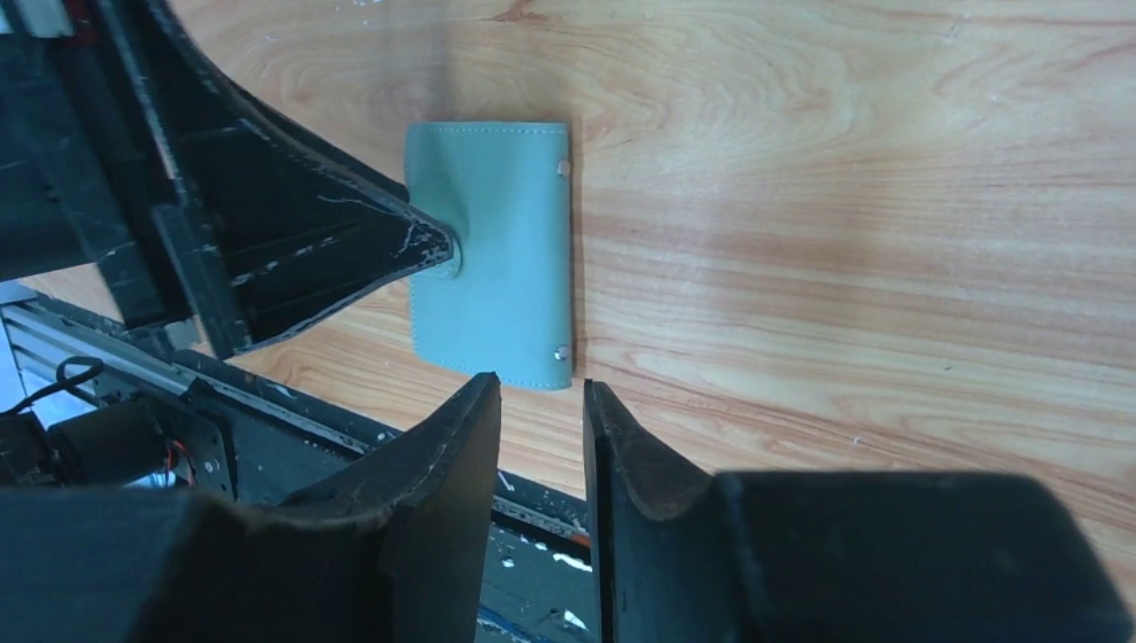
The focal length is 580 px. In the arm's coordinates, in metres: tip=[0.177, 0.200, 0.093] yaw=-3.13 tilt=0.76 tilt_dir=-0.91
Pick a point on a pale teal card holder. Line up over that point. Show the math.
Pale teal card holder: at (486, 168)
Spot straight below the gripper: (658, 311)
Error right in the picture ~ -0.066 m
Error up in the picture ~ 0.052 m
Picture right, in the arm's axes = (cos(yaw), sin(yaw)) = (cos(-3.13), sin(-3.13)) = (-1.000, -0.012)
Picture up, in the arm's axes = (-sin(yaw), cos(yaw)) = (0.012, -1.000)
Move = error right * picture right + error up * picture up = -0.066 * (-1.000, -0.012) + 0.052 * (0.012, -1.000) = (0.067, -0.051) m
Goal = tip + move = (0.177, 0.200) + (0.067, -0.051) = (0.244, 0.149) m
Distance to move = sqrt(0.067**2 + (-0.051)**2) = 0.084 m
Lined up already (within 0.02 m)? 0.084 >= 0.02, so no
